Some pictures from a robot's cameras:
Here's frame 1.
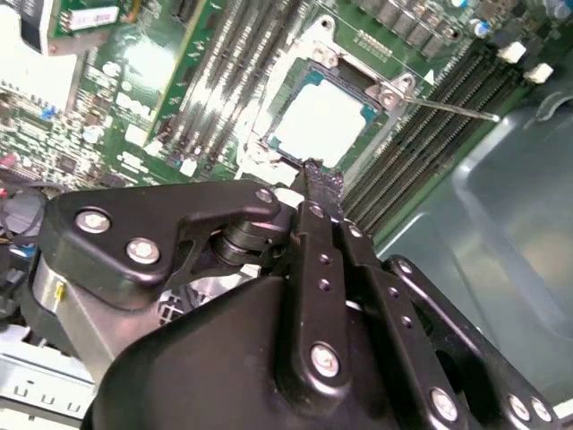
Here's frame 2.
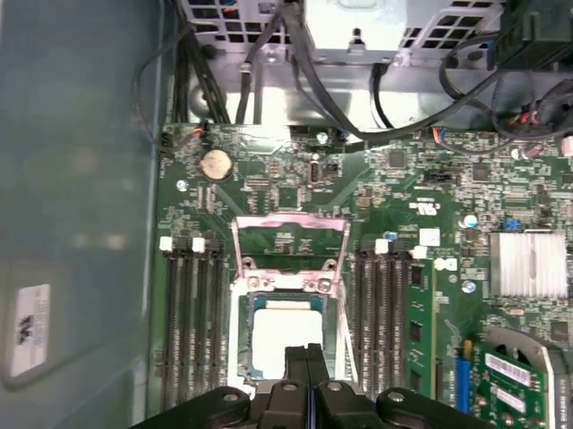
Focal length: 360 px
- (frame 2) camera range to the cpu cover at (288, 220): 0.231 m
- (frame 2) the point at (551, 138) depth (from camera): 0.245 m
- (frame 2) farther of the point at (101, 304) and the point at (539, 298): the point at (539, 298)
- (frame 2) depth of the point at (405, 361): 0.228 m
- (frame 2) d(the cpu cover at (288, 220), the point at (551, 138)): 0.193 m
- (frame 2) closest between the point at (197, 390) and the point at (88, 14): the point at (88, 14)
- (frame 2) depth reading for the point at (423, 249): 0.217 m
